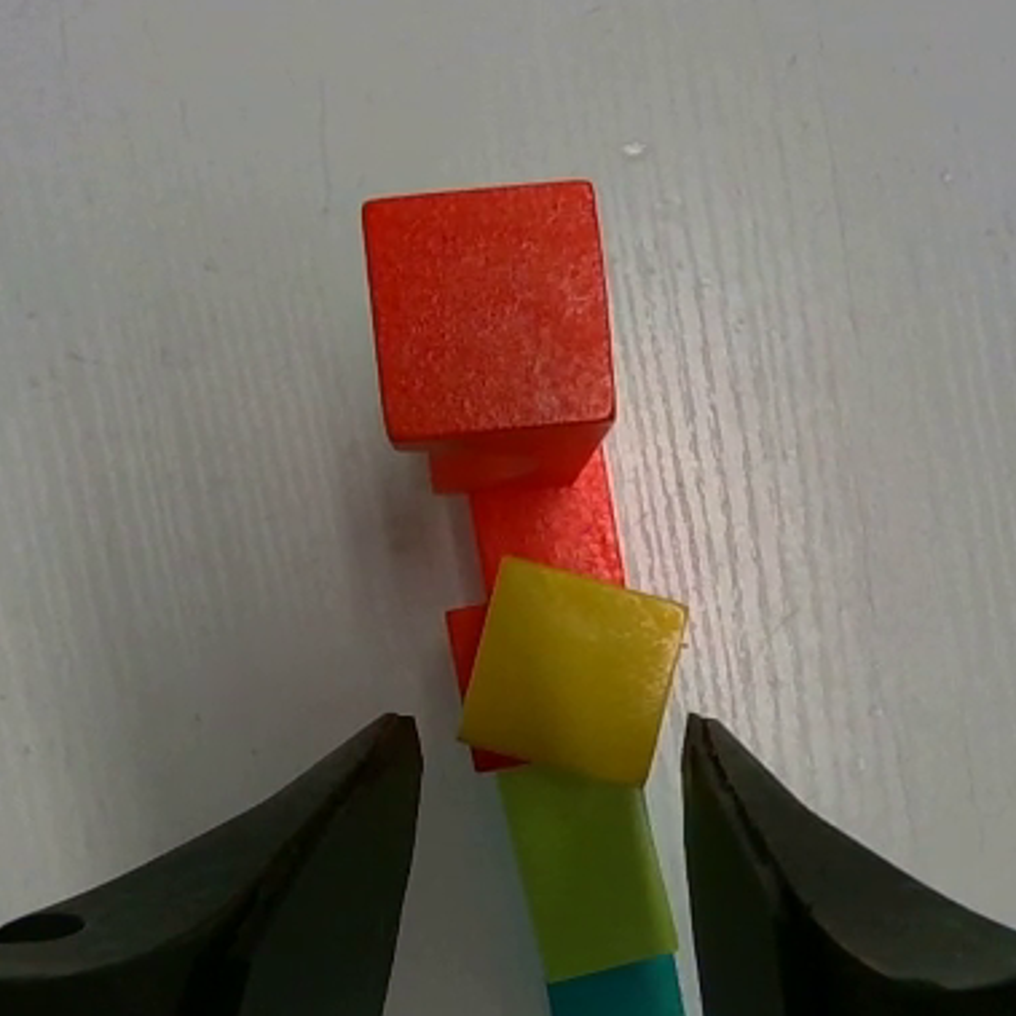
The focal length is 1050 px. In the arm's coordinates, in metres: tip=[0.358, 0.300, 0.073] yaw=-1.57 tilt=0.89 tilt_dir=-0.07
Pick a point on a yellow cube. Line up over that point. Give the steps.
Yellow cube: pixel (577, 652)
Going straight down, the gripper lands at: (548, 743)
Offset right in the image ≈ 0.003 m
Offset up in the image ≈ 0.013 m
Image right, in the arm's axes = (cos(yaw), sin(yaw)) = (cos(-1.57), sin(-1.57)) = (0.001, -1.000)
Image up, in the arm's axes = (-sin(yaw), cos(yaw)) = (1.000, 0.001)
Move = offset right · image right + offset up · image up = 0.003 · (0.001, -1.000) + 0.013 · (1.000, 0.001) = (0.013, -0.003) m
New position = tip + move = (0.358, 0.300) + (0.013, -0.003) = (0.371, 0.297) m
Length of the move = √(0.013² + (-0.003)²) = 0.013 m
Lined up before the move (within 0.02 m)? 0.013 < 0.02, so yes
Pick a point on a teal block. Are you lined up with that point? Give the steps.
Teal block: pixel (620, 1014)
Going straight down, the gripper lands at: (548, 743)
Offset right in the image ≈ 0.016 m
Offset up in the image ≈ -0.056 m
Image right, in the arm's axes = (cos(yaw), sin(yaw)) = (cos(-1.57), sin(-1.57)) = (0.001, -1.000)
Image up, in the arm's axes = (-sin(yaw), cos(yaw)) = (1.000, 0.001)
Move = offset right · image right + offset up · image up = 0.016 · (0.001, -1.000) + (-0.056) · (1.000, 0.001) = (-0.056, -0.016) m
New position = tip + move = (0.358, 0.300) + (-0.056, -0.016) = (0.302, 0.284) m
Length of the move = √((-0.056)² + (-0.016)²) = 0.058 m
Lined up (within 0.02 m)? 0.058 ≥ 0.02, so no
